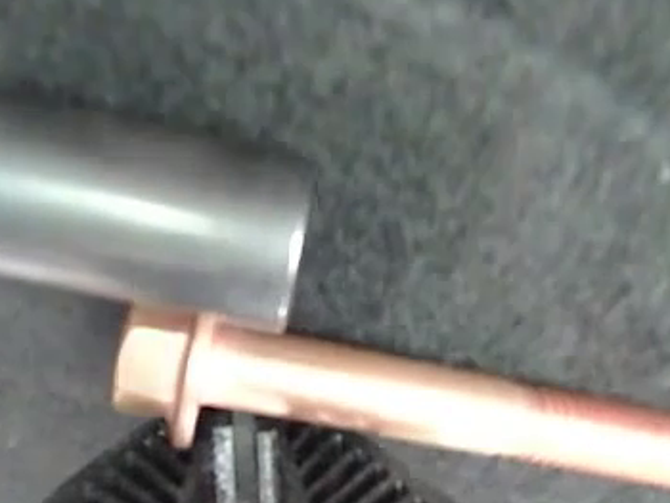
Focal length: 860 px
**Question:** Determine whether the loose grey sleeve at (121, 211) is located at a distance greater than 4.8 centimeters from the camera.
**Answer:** yes

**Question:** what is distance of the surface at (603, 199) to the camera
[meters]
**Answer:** 0.099 meters

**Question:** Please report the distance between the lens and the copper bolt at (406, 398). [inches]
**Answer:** 4.5 inches

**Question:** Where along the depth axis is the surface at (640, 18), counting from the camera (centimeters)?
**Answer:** 8.7 centimeters

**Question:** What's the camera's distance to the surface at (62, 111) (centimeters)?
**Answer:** 10.0 centimeters

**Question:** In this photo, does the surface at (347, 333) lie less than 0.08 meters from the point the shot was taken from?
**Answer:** no

